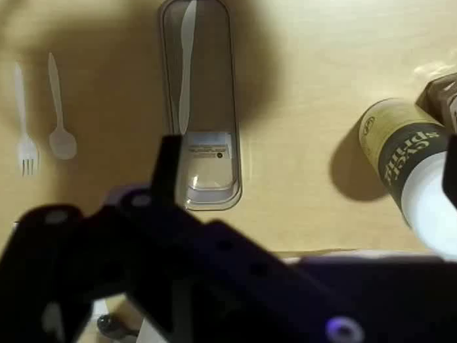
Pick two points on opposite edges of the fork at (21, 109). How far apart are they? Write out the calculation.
Real size: about 14.7 cm
Edges: (16, 63), (30, 174)
Size in the image = sqrt((30 - 16)^2 + (174 - 63)^2) = 112 px
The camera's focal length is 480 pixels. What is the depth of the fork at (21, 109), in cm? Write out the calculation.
Depth = focal length * real size / size in the image = 480 * 14.7 / 112 = 63.0 cm
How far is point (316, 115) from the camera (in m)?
0.591
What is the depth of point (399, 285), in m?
0.091
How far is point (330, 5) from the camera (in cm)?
55.5
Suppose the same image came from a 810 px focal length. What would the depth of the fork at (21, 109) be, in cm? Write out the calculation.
Depth = focal length * real size / size in the image = 810 * 14.7 / 112 = 106.3 cm
